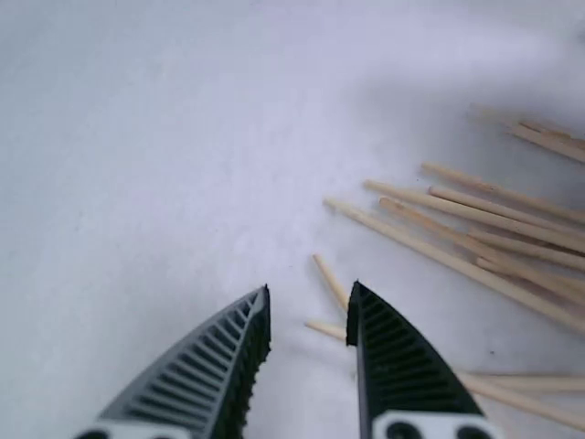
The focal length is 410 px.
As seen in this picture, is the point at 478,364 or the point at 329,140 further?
the point at 329,140

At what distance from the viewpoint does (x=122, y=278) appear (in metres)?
0.207

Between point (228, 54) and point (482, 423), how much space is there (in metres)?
0.242

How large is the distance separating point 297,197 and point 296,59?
9.4 centimetres

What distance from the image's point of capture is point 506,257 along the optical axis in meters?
0.170

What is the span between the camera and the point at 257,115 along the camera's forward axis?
23.5 centimetres

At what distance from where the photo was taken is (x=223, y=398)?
8.8cm

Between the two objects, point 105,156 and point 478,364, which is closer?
point 478,364

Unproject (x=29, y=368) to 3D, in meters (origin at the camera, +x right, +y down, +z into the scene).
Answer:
(-0.120, 0.072, 0.196)

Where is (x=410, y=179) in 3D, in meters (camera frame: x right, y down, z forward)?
(0.061, -0.017, 0.198)

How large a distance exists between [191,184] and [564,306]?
0.177 meters

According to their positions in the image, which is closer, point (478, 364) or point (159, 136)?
point (478, 364)

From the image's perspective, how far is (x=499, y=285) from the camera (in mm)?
166

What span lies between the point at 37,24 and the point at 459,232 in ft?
1.139

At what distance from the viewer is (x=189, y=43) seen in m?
0.276

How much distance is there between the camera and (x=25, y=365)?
0.198 m

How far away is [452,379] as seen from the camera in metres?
0.092

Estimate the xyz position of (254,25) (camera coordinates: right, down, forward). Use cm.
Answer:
(-1.9, -12.3, 27.0)

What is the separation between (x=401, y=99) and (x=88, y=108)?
19.5cm

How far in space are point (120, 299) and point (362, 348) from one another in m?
0.138

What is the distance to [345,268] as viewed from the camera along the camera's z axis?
0.606 ft
